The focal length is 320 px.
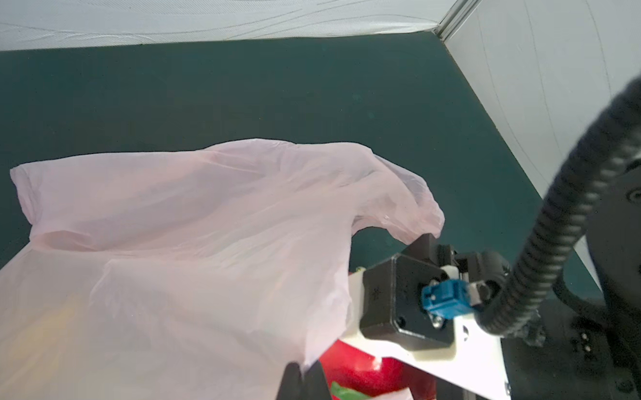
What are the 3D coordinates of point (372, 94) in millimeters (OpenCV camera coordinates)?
(93, -180, 598)

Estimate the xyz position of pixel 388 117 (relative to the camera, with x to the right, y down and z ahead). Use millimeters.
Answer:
(120, -140, 592)

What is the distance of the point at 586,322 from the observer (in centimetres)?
17.2

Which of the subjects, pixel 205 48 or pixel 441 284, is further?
pixel 205 48

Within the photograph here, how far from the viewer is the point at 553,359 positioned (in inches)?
6.58

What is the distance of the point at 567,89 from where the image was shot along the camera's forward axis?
24.53 inches

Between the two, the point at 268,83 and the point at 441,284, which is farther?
the point at 268,83

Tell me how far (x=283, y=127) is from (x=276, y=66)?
0.11 metres

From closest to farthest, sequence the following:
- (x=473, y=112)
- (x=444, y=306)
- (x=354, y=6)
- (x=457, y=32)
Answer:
(x=444, y=306)
(x=354, y=6)
(x=473, y=112)
(x=457, y=32)

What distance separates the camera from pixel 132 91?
0.42 meters

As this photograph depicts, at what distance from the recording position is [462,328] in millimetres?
139

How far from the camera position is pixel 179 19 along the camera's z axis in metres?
0.46

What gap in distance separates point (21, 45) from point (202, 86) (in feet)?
0.73

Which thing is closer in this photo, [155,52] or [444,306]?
[444,306]

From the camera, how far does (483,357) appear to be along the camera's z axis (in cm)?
15.3

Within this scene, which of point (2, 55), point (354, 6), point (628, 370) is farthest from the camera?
point (354, 6)

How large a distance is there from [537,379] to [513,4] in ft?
2.36

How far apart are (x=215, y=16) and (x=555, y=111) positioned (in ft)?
2.09

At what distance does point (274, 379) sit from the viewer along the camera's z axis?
16.2cm

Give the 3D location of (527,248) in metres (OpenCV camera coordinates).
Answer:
(0.056, 0.012, 0.092)

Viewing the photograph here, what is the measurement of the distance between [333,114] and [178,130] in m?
0.25

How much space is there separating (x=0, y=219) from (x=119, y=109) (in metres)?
0.17

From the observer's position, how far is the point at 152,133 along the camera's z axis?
1.360 ft
